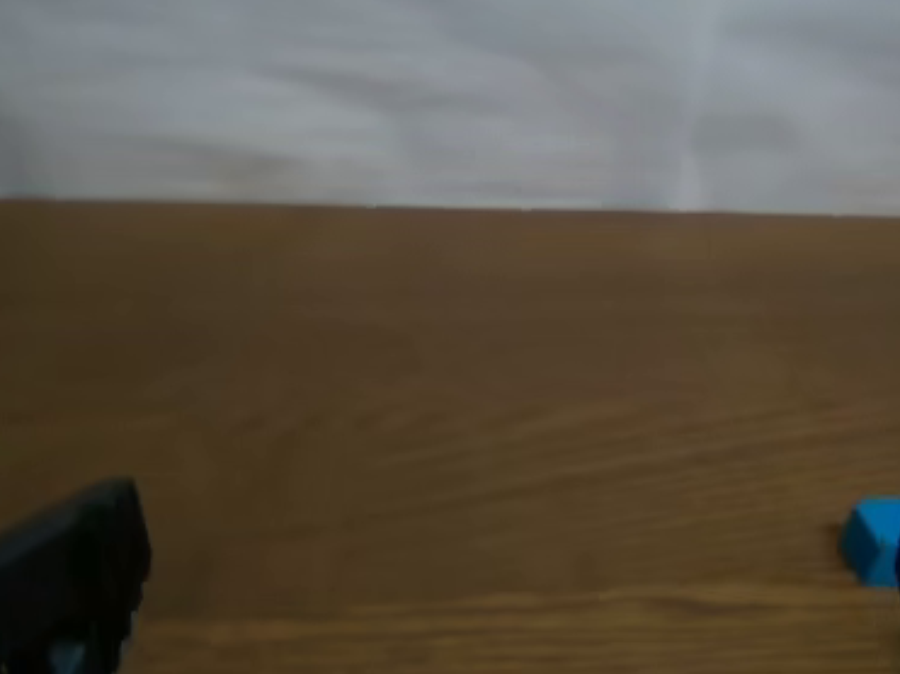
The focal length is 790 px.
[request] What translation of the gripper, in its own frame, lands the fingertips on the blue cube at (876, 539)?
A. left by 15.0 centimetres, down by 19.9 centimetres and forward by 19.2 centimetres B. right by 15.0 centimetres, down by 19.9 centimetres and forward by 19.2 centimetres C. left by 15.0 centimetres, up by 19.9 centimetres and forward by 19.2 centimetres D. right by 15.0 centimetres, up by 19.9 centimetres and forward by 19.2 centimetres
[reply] B
